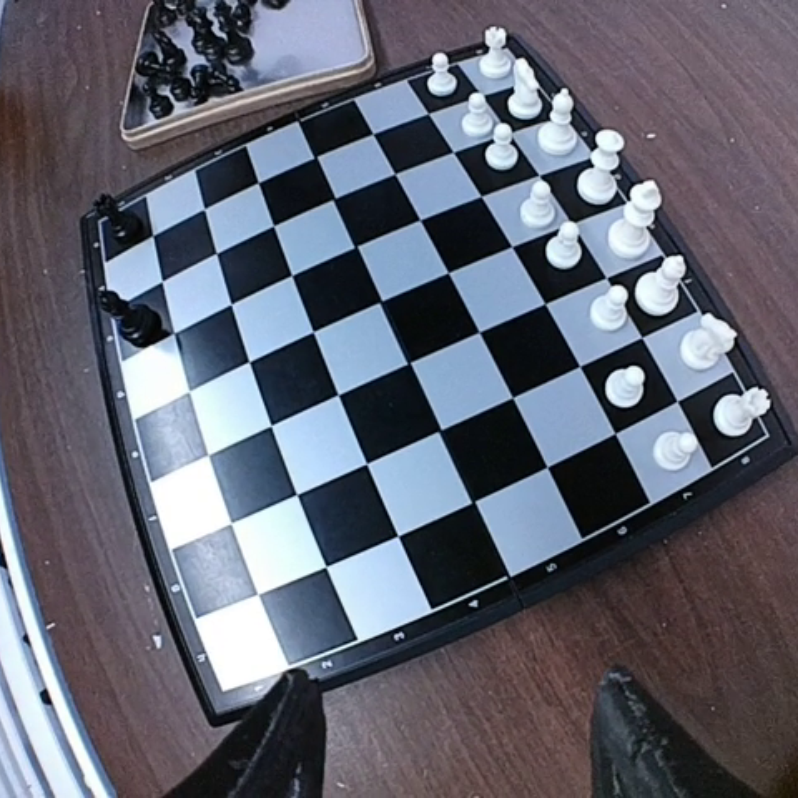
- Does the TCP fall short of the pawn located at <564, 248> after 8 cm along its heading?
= yes
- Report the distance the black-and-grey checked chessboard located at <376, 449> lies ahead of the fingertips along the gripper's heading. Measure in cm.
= 13.5
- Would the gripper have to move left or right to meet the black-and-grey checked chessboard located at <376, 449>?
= left
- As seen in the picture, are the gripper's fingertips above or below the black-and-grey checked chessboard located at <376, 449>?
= below
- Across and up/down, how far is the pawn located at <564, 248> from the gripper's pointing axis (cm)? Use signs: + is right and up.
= [+5.0, +5.0]
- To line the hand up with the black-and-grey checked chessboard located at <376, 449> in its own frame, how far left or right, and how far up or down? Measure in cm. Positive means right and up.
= [-3.0, -2.3]
